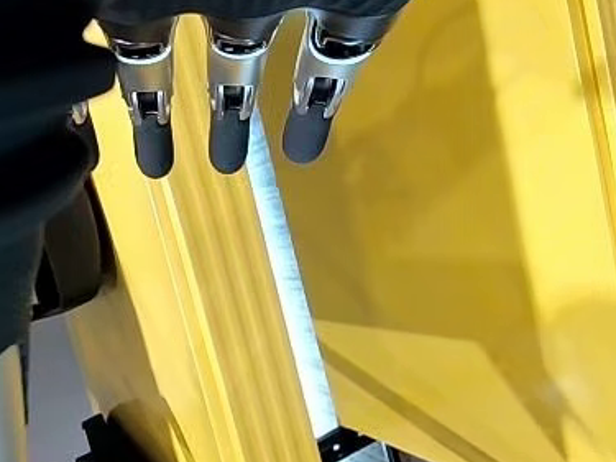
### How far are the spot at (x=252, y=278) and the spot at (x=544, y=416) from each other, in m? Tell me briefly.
Approximately 0.386 m.

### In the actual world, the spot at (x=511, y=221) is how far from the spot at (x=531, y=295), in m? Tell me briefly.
Approximately 0.066 m.

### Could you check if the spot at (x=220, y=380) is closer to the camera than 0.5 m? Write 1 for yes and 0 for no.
1

